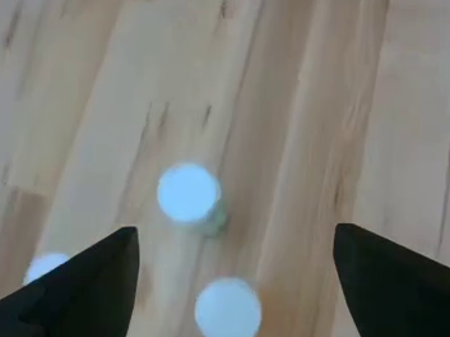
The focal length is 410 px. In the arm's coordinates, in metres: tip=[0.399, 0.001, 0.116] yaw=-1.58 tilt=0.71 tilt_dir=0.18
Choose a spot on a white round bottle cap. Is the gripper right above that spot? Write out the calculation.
White round bottle cap: pixel (227, 303)
Where the gripper would land: (252, 282)
Error right in the image ~ -0.009 m
Error up in the image ~ -0.012 m
Image right, in the arm's axes = (cos(yaw), sin(yaw)) = (cos(-1.58), sin(-1.58)) = (-0.009, -1.000)
Image up, in the arm's axes = (-sin(yaw), cos(yaw)) = (1.000, -0.009)
Move = error right * image right + error up * image up = -0.009 * (-0.009, -1.000) + (-0.012) * (1.000, -0.009) = (-0.012, 0.009) m
Goal = tip + move = (0.399, 0.001) + (-0.012, 0.009) = (0.387, 0.010) m
Length of the move = sqrt((-0.012)**2 + 0.009**2) = 0.015 m
Lined up (within 0.02 m)? 0.015 < 0.02, so yes
